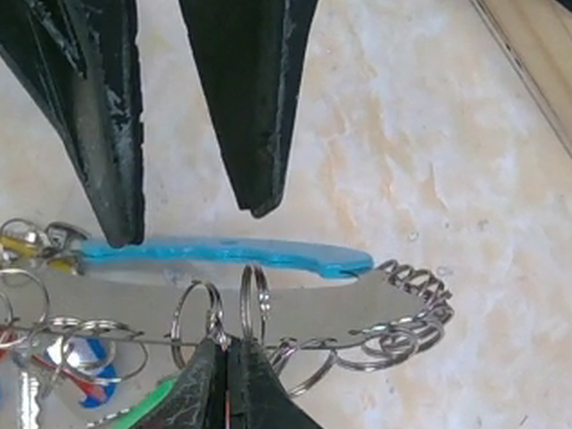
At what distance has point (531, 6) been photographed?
38.1 cm

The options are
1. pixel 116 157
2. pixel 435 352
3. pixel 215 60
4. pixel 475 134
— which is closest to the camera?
pixel 116 157

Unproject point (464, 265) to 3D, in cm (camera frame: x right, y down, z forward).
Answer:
(9.3, 2.7, 37.4)

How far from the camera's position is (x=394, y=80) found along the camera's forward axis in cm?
37.5

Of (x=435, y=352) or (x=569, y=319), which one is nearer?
(x=435, y=352)

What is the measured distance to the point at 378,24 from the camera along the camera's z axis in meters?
0.38

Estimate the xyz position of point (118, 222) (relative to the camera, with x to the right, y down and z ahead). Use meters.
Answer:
(-0.033, 0.002, 0.138)

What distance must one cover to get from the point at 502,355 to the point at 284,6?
287 mm

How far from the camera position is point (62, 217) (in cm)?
28.5

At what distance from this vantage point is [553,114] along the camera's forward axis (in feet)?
1.36

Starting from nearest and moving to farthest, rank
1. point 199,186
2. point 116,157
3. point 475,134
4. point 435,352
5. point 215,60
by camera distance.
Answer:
1. point 116,157
2. point 215,60
3. point 199,186
4. point 435,352
5. point 475,134

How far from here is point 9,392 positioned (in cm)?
26.4

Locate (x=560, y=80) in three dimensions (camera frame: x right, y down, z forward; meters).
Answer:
(0.150, -0.073, 0.398)

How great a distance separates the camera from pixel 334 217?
34.4 centimetres

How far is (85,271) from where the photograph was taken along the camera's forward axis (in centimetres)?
28.6

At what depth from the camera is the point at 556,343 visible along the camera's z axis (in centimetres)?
39.3

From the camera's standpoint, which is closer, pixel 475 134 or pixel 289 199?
pixel 289 199

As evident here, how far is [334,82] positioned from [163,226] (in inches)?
4.64

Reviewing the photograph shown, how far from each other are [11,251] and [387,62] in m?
0.21

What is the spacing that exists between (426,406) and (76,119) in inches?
10.32

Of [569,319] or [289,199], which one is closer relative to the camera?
[289,199]

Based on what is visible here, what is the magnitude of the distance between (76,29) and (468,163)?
301 mm

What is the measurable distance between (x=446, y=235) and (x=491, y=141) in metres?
0.06
